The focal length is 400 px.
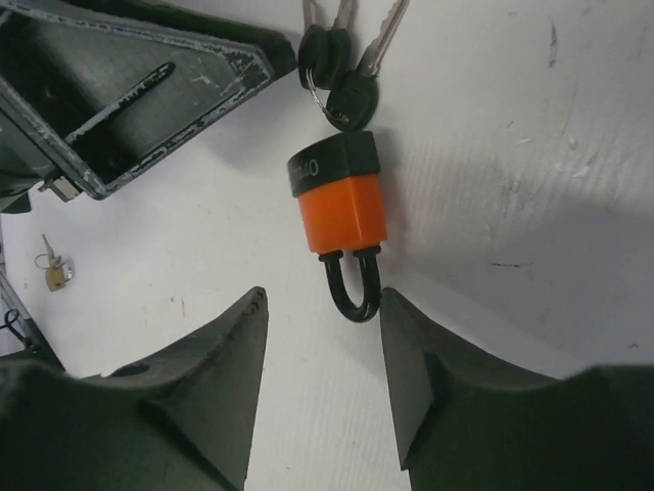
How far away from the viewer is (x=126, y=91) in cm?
14.9

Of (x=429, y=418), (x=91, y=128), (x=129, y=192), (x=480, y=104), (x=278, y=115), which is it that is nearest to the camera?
(x=429, y=418)

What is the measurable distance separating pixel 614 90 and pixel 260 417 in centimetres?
23.5

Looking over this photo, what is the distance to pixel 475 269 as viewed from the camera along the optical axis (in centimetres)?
14.1

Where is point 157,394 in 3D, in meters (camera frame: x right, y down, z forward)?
(-0.022, 0.019, 0.052)

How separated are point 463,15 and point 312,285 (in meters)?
0.128

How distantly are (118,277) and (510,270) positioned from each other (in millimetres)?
345

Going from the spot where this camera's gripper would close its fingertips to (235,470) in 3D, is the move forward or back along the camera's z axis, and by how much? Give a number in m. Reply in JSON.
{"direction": "back", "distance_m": 0.054}

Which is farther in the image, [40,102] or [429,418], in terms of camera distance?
[40,102]

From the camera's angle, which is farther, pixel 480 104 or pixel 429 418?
pixel 480 104

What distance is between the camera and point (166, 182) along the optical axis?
28.0 centimetres

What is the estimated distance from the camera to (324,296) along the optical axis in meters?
0.193

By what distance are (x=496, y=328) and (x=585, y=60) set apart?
8.7 centimetres

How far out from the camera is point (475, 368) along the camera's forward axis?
7.5cm

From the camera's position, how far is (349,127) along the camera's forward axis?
162 mm

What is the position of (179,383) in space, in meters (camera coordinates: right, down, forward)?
(-0.023, 0.021, 0.061)

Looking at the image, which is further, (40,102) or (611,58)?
(40,102)

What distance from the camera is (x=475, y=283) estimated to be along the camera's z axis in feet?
0.466

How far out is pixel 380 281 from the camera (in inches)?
6.31

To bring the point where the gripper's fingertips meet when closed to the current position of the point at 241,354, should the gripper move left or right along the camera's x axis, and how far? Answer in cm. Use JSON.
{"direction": "left", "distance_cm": 2.0}

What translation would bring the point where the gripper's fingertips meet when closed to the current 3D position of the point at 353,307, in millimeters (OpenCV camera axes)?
(12, 8, 20)

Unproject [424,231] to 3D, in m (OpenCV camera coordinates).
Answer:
(0.037, -0.006, 0.153)

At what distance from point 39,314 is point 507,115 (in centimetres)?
69.6

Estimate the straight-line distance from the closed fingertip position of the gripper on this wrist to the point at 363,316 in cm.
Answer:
2.5

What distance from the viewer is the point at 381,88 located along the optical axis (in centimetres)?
15.6

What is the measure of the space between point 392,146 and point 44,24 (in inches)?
5.21

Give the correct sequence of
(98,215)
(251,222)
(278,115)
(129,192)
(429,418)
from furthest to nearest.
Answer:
1. (98,215)
2. (129,192)
3. (251,222)
4. (278,115)
5. (429,418)
